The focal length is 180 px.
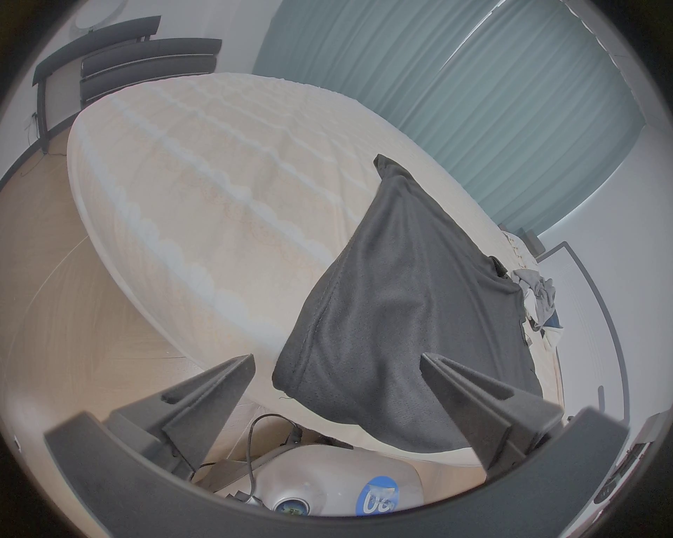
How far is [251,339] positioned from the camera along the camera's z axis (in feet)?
0.344

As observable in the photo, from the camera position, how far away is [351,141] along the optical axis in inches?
13.45

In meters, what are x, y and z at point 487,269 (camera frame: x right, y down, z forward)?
(0.362, 0.001, 0.359)

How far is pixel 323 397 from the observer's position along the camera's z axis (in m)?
0.102

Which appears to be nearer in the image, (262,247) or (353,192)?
(262,247)

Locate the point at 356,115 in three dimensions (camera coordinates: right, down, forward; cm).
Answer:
(8.0, -59.3, 57.1)

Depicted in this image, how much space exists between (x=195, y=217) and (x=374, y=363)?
0.171 m

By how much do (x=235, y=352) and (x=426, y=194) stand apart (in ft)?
1.408

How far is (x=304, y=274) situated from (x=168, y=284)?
98 mm

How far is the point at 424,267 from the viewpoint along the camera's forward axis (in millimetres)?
207

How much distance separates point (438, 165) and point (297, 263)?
1.169 m

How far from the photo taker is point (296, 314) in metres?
0.120

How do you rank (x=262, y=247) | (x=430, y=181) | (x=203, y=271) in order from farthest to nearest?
(x=430, y=181) > (x=262, y=247) > (x=203, y=271)

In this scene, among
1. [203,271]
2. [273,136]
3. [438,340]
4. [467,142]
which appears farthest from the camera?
[467,142]

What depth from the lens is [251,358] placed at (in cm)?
9.0

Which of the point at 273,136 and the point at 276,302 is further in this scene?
the point at 273,136

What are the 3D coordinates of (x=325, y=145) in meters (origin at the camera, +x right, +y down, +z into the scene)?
(-0.017, -0.204, 0.265)

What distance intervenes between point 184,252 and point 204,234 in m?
0.019

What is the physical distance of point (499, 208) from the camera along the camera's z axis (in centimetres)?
130.6

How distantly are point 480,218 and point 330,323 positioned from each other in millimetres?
969

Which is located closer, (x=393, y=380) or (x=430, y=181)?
(x=393, y=380)

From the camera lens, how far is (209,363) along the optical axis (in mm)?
106

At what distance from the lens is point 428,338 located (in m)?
0.158
